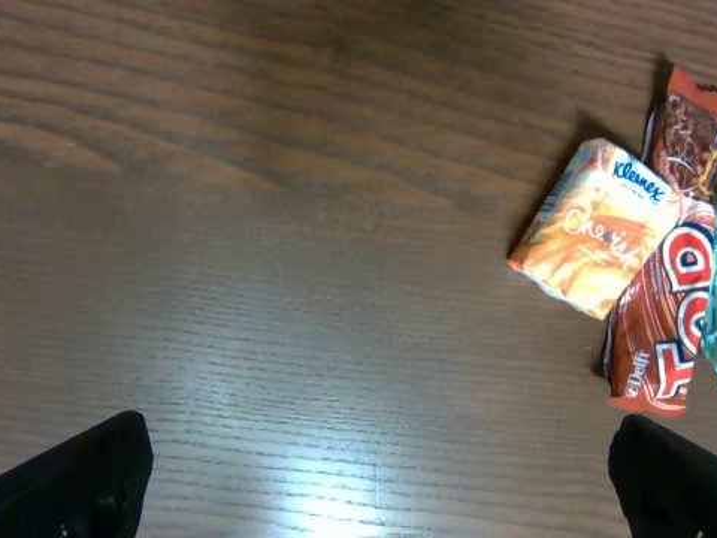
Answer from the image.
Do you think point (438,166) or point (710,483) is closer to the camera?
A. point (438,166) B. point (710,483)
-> B
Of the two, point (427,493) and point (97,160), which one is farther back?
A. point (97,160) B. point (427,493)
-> B
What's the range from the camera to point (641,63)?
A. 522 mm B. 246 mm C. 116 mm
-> B
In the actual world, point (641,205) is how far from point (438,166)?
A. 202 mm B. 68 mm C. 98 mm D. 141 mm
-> C
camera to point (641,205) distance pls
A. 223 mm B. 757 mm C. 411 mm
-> A
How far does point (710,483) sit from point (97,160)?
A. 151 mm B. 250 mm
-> B
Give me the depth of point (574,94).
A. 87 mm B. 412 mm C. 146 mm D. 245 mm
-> D
